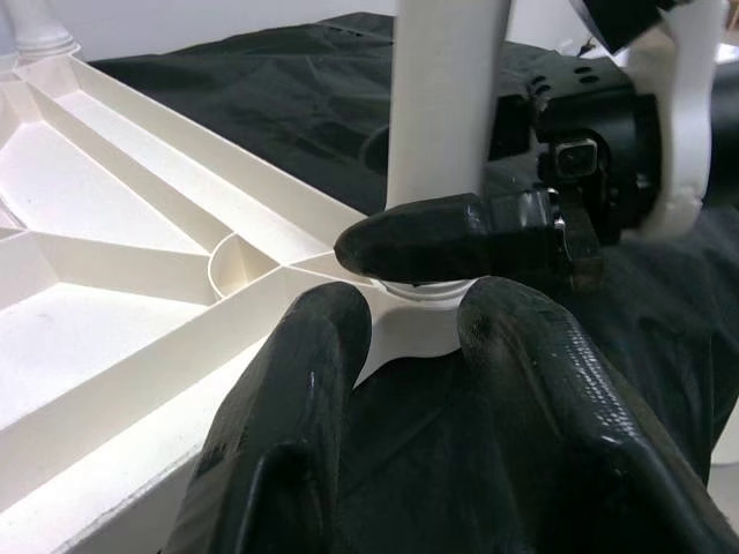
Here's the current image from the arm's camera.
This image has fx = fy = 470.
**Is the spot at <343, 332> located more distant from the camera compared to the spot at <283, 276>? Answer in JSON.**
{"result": false}

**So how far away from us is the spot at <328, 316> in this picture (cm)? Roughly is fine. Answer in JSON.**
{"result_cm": 8}

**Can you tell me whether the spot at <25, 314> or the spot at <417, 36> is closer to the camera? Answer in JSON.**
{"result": "spot at <417, 36>"}

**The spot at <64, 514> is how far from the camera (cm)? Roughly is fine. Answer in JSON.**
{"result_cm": 13}

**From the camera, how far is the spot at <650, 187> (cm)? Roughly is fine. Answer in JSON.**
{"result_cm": 14}

